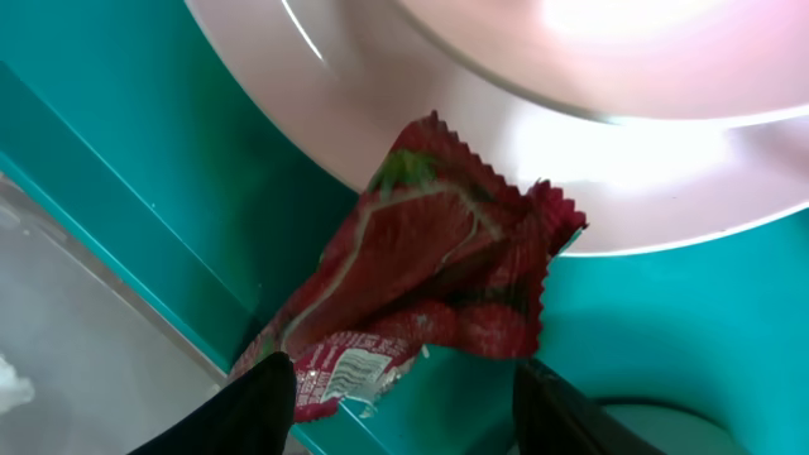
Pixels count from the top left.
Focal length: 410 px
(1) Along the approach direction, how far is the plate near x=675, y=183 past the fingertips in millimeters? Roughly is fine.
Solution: 27 millimeters
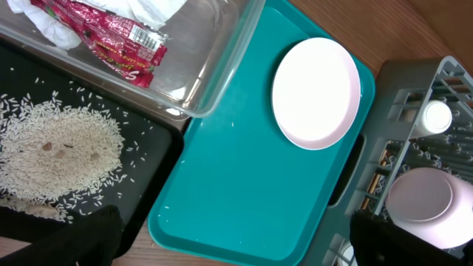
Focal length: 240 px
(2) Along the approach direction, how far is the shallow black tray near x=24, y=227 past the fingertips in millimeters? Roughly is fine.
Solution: 136 millimeters
